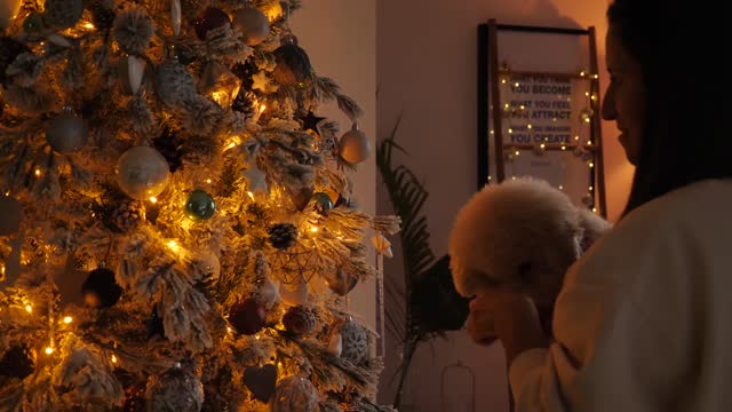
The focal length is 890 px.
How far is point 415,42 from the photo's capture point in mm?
3699

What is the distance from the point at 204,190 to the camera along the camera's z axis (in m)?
1.46

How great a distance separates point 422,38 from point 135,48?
247cm

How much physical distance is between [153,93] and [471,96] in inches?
97.4

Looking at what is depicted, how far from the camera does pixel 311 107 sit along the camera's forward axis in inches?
67.8

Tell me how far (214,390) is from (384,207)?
2.13 meters

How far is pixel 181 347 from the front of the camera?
1396 millimetres

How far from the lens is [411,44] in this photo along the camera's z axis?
12.1ft

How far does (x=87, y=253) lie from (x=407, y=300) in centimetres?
209

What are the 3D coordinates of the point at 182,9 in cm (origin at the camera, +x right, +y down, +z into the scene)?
(-32, -34, 154)

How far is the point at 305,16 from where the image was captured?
2.50m

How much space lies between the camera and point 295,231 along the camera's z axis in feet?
5.08

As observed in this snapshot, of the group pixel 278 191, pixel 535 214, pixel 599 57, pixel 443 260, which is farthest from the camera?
pixel 599 57

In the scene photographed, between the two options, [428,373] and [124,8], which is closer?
[124,8]

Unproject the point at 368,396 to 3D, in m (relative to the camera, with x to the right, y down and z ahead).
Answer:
(0.01, 0.35, 1.66)

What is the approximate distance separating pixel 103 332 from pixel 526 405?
79cm

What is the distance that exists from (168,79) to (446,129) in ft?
7.99

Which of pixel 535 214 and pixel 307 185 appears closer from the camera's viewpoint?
pixel 535 214

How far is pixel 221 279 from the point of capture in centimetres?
153

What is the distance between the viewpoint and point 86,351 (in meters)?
1.31

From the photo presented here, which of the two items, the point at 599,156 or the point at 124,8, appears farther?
the point at 599,156

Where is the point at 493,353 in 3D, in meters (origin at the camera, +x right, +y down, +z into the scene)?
(0.54, 0.62, 3.76)

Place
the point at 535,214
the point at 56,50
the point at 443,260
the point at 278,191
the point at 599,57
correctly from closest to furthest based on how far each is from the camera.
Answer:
the point at 535,214
the point at 56,50
the point at 278,191
the point at 443,260
the point at 599,57
